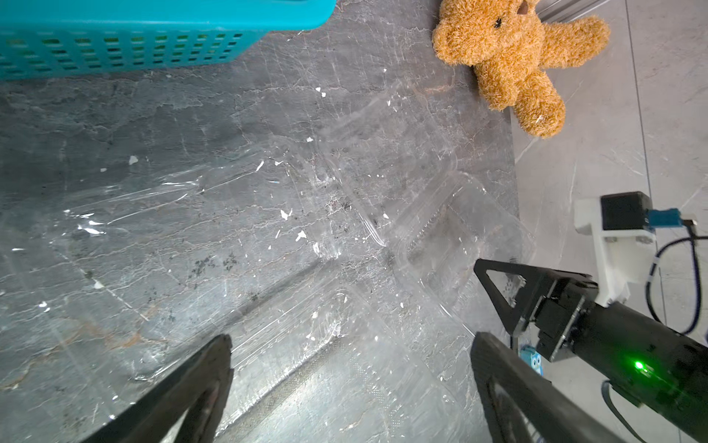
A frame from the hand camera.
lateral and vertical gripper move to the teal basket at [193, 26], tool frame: Left 7cm, then up 11cm.
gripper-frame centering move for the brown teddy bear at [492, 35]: Right 20cm, then up 14cm.
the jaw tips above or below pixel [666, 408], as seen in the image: Above.
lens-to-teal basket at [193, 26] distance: 11cm.
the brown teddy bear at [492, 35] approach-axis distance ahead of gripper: 36cm.
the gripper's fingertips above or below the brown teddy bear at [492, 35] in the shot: Below.
